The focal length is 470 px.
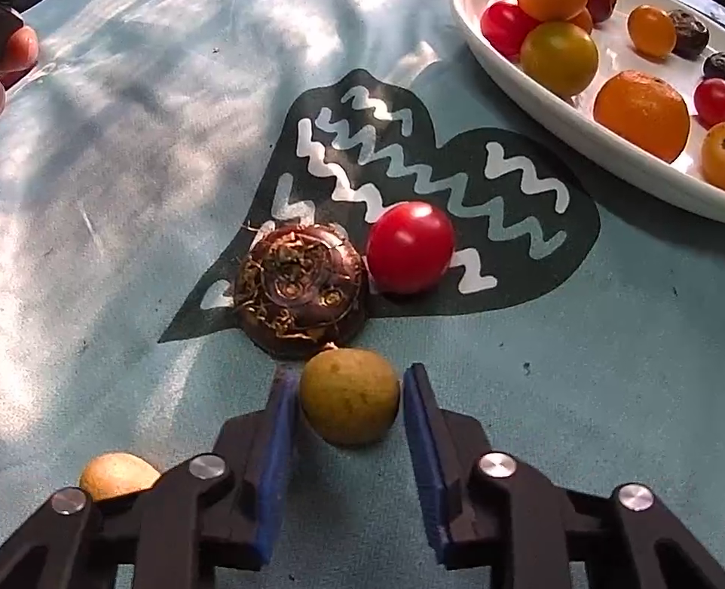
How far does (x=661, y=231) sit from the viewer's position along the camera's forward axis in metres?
0.167

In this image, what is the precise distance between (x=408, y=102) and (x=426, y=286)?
0.106 meters

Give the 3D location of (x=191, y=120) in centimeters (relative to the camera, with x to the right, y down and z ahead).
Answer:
(-8.5, -8.5, 20.6)

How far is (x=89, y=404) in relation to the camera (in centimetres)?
13.0

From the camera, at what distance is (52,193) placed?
0.596 feet

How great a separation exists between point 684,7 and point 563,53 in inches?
8.09

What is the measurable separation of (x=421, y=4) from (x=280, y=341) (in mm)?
256

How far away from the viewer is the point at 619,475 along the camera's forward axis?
0.116 metres

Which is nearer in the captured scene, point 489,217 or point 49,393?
point 49,393

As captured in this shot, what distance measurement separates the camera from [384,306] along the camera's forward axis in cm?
15.3

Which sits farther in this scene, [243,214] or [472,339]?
[243,214]

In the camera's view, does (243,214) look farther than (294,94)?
No

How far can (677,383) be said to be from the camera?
13.1 cm

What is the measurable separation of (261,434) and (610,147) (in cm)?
15.0

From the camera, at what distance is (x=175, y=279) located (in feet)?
0.512

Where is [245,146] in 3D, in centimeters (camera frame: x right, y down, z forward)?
(-5.2, -6.5, 19.5)

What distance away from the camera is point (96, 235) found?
0.168 metres

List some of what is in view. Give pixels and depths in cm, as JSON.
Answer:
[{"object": "pale yellow fruit", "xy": [118, 473], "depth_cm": 9.8}, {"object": "round yellow-green fruit", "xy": [351, 397], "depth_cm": 11.4}, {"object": "red tomato", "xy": [408, 246], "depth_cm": 13.9}, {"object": "white oval plate", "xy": [584, 139], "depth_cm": 15.7}]
